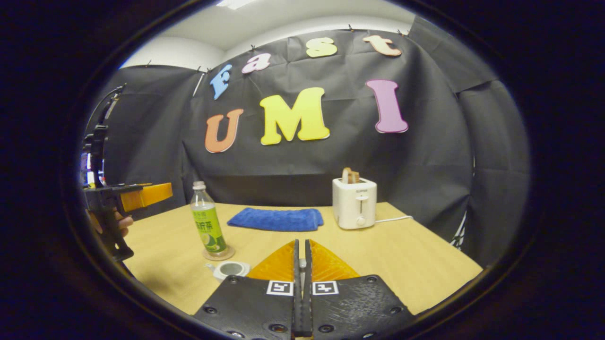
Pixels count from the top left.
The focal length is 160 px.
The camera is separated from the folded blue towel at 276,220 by 0.59 m.
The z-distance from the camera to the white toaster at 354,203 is 0.47 m.
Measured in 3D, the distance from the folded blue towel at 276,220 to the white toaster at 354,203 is 0.31 m.
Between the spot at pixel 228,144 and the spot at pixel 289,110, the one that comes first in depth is the spot at pixel 289,110.
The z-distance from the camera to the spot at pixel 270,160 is 0.80 m.
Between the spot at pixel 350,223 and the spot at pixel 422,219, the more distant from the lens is the spot at pixel 422,219.
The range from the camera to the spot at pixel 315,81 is 0.66 m.
